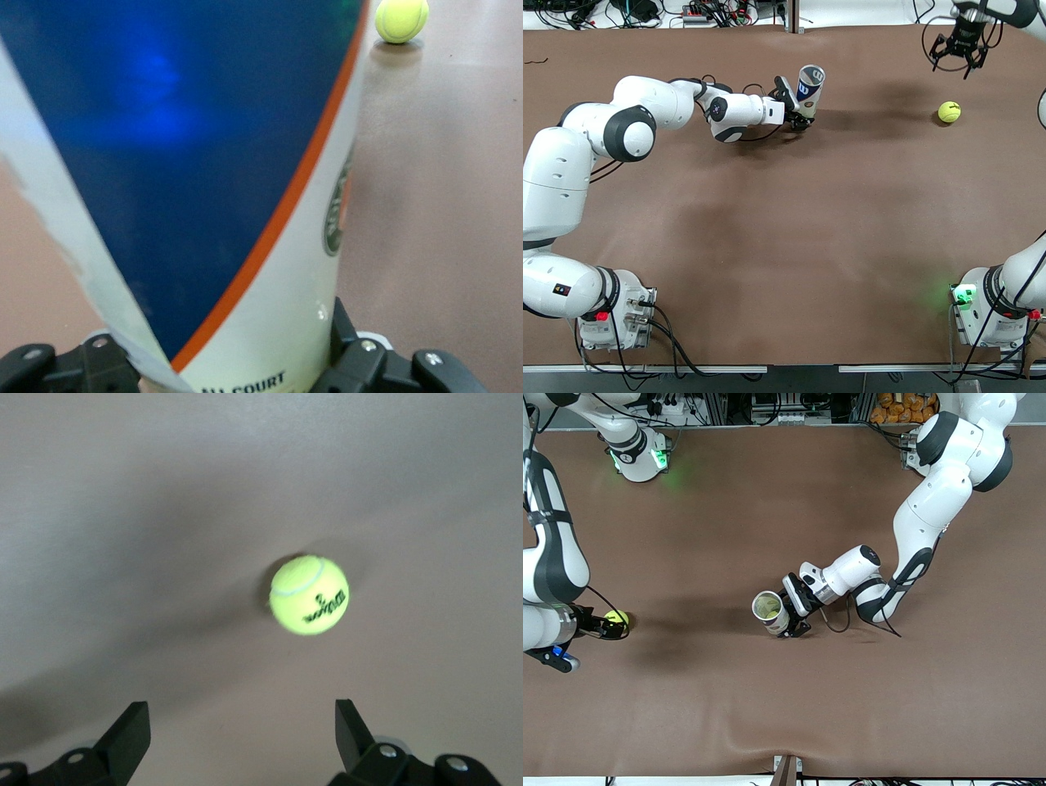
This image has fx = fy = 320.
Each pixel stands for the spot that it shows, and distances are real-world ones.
measured distance pixel column 421, row 465 to pixel column 509, row 452:
78 mm
pixel column 363, row 763 distance from the tennis ball seen at column 310, row 594:
160 mm
viewer distance to the tennis ball seen at column 310, row 594:
250 mm
range to pixel column 370, row 759:
101 mm
farther of pixel column 363, row 763 and pixel column 509, row 452:
pixel column 509, row 452
pixel column 216, row 558 depth (from camera):
291 mm
